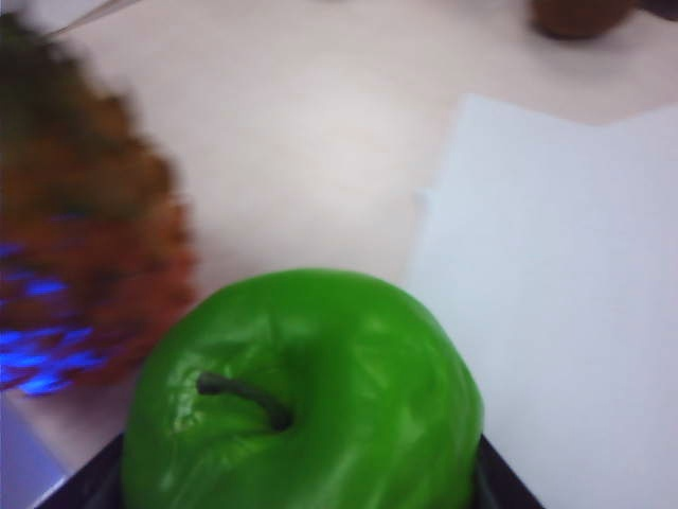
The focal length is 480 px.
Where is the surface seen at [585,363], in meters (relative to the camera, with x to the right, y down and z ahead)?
(0.102, 0.047, 0.206)

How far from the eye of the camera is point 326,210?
0.791 feet

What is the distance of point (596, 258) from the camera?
0.766 ft

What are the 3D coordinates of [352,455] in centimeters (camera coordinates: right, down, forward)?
(0.1, 3.2, 7.7)

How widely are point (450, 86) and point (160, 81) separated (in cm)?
17.3

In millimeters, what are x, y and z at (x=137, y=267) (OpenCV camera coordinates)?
(-61, 4, 143)

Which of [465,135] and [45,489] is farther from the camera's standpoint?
[465,135]

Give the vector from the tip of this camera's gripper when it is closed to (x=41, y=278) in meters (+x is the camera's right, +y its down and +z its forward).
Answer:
(-0.067, -0.031, 0.025)

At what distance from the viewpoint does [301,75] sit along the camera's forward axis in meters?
0.292

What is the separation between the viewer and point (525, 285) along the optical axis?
0.735ft

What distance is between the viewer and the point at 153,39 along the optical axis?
303 mm

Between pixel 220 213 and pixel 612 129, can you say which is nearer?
pixel 220 213

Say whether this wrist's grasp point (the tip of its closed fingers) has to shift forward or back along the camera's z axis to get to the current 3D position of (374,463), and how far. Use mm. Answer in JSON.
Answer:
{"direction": "back", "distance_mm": 19}

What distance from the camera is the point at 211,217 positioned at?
23.6 centimetres

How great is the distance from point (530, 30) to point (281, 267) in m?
0.244

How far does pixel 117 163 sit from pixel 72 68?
0.025m

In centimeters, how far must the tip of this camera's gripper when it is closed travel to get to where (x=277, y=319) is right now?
2.4

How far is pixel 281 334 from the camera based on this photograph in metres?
0.095

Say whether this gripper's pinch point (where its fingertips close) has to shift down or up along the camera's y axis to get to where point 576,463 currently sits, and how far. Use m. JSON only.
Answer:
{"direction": "down", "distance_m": 0.043}

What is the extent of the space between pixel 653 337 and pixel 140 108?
283mm

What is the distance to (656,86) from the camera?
303 millimetres

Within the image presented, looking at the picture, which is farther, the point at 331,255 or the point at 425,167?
the point at 425,167

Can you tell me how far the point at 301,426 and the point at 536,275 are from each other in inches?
6.89

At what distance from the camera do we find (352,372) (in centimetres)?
8.6

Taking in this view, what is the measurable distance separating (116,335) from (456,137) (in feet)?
0.661

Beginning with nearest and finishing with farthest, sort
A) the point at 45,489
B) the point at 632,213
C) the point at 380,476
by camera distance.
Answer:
the point at 380,476, the point at 45,489, the point at 632,213

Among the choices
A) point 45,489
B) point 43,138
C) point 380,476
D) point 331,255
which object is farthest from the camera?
point 331,255
